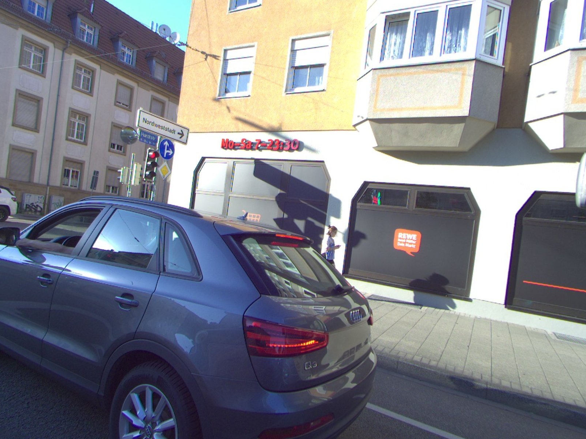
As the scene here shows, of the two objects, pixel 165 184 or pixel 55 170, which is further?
pixel 165 184

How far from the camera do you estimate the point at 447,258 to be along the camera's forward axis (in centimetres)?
860

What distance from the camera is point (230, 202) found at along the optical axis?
37.4ft

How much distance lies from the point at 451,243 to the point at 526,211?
5.22 ft

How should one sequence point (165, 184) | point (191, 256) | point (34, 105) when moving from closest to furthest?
point (191, 256)
point (34, 105)
point (165, 184)

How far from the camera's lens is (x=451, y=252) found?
8.57m

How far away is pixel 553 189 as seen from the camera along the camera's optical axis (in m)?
7.75

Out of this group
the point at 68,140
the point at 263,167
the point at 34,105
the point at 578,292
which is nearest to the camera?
the point at 578,292

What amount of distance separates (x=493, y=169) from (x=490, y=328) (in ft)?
10.9

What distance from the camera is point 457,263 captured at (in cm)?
849

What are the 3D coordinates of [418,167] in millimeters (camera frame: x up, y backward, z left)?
(1221, -8959, -3017)

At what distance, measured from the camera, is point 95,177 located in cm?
2444

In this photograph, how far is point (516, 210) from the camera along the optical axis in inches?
315

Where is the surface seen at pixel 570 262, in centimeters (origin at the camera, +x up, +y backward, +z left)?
(-85, -760, -559)

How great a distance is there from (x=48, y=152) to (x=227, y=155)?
62.8ft

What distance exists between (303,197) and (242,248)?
8.26 metres

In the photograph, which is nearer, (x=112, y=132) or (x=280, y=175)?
(x=280, y=175)

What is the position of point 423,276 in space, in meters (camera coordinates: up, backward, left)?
(-1.32, -8.79, -3.09)

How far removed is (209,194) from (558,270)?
30.8ft

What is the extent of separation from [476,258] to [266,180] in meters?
5.89

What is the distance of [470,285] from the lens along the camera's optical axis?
8.37 metres

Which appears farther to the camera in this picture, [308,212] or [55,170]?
[55,170]

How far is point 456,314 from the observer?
819cm
